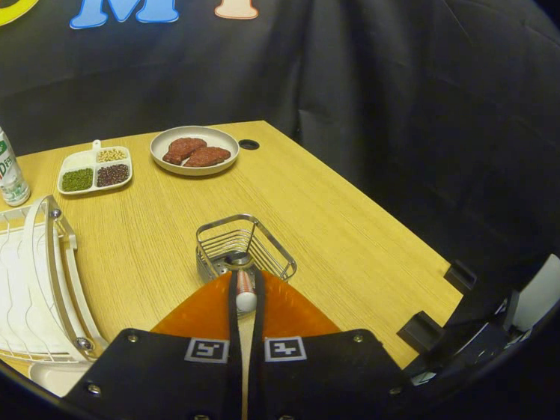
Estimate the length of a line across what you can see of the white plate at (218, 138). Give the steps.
Real size ≈ 18.2 cm
Opposite edges: (150, 150), (239, 150)
Size in pixels = 239 - 150 = 89 px
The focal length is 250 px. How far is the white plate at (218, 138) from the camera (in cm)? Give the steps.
Depth = focal length * real size / size in pixels = 250 * 18.2 / 89 = 51.1 cm
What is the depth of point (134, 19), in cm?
49.5
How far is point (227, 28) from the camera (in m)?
0.67
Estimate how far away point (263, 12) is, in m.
0.70
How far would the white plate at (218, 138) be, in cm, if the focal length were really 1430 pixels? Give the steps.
Depth = focal length * real size / size in pixels = 1430 * 18.2 / 89 = 292.4 cm
